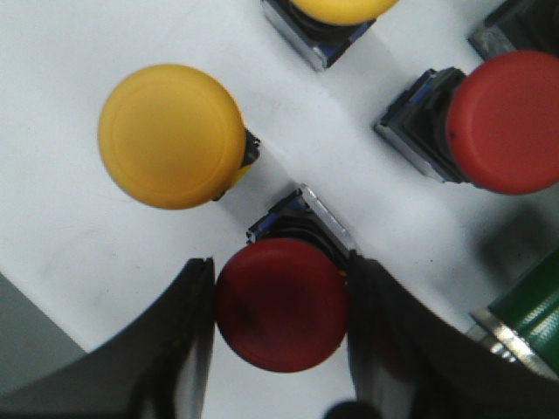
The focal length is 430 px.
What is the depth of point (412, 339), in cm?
7.8
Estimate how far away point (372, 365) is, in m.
0.099
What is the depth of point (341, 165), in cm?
18.9
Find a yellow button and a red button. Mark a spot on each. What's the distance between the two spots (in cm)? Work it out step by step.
Yellow button: pixel (171, 127), depth ≈ 11.0 cm
Red button: pixel (280, 291), depth ≈ 11.4 cm
Offset across the image ≈ 5.2 cm
Depth offset = 11.4 − 11.0 = 0.4 cm
Straight-line distance = √(offset across the image² + depth offset²) = √(5.2² + 0.4²) = 5.2 cm
